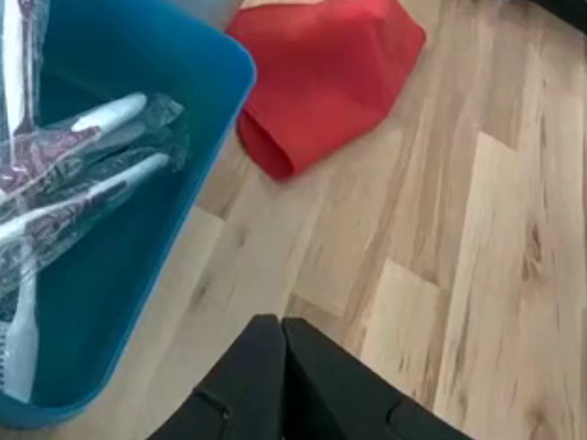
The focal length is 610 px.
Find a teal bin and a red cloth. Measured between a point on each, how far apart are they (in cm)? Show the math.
Teal bin: pixel (126, 44), depth ≈ 29.3 cm
Red cloth: pixel (335, 47), depth ≈ 36.7 cm
Difference in the image plane ≈ 11.6 cm
Depth difference = 36.7 − 29.3 = 7.4 cm
Straight-line distance = √(difference in the image plane² + depth difference²) = √(11.6² + 7.4²) = 13.8 cm
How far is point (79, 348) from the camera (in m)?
0.254
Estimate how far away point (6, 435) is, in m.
0.232
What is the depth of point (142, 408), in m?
0.254
